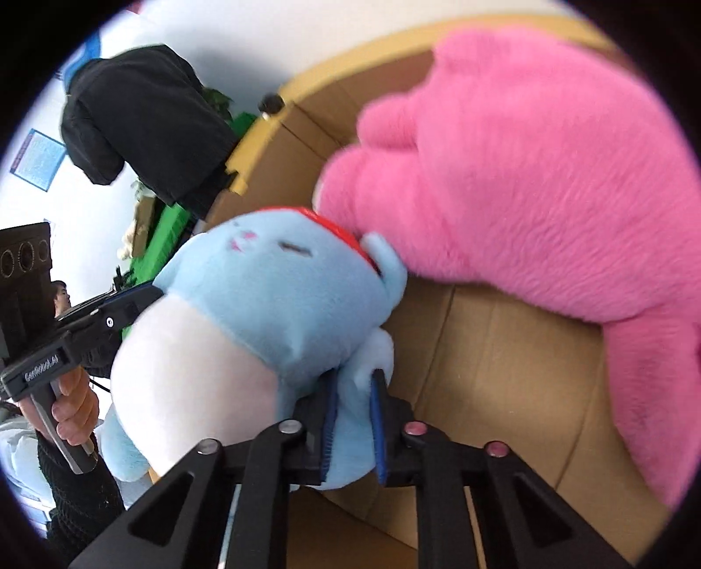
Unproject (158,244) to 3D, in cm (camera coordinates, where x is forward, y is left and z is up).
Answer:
(86.5, 78.7, 23.4)

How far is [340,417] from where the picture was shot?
0.099m

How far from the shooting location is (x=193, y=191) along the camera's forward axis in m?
0.634

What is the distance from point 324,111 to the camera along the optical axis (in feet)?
0.715

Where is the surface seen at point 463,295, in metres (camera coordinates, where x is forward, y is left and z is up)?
(0.140, -0.061, 0.004)

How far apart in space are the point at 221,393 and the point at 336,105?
25.3cm

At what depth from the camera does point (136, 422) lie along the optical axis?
7.2 cm

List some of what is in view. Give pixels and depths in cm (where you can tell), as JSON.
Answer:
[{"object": "pink plush", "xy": [526, 175]}, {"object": "blue plush", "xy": [272, 289], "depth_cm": 10.0}]

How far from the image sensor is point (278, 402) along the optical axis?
0.093 m

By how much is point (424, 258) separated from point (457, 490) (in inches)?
4.01

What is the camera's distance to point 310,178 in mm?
250

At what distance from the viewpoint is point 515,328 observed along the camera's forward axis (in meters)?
0.118

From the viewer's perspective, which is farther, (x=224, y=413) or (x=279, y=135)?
(x=279, y=135)

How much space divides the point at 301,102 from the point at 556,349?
288 millimetres

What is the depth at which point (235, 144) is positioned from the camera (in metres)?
0.642

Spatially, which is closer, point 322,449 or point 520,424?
point 322,449

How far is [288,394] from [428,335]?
0.088 metres

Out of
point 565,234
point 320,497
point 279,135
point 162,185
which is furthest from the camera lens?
point 162,185
